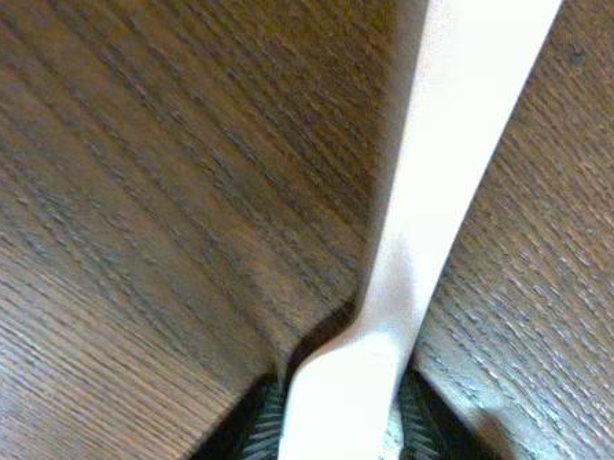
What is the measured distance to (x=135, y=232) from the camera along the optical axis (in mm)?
88

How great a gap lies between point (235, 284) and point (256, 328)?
0.40 inches

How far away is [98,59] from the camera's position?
0.079 metres

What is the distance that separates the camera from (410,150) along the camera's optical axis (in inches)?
3.08

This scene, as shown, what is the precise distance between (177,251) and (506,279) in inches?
2.51

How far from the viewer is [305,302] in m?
0.089

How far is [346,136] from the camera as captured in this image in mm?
79

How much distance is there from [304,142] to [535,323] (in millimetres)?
58

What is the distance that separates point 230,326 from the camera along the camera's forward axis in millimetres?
91

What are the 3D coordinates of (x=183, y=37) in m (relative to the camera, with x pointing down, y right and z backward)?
(-0.032, -0.021, -0.077)

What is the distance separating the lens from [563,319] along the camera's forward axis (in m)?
0.085

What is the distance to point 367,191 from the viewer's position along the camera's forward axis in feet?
0.267

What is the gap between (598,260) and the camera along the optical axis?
0.081 meters

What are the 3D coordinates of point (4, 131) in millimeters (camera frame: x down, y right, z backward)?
(-18, -54, -84)

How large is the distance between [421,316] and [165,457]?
0.218 ft

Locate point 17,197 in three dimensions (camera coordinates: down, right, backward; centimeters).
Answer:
(-0.6, -5.4, -8.7)

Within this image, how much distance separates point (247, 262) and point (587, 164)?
66 mm

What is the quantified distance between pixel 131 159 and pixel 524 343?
0.277 feet
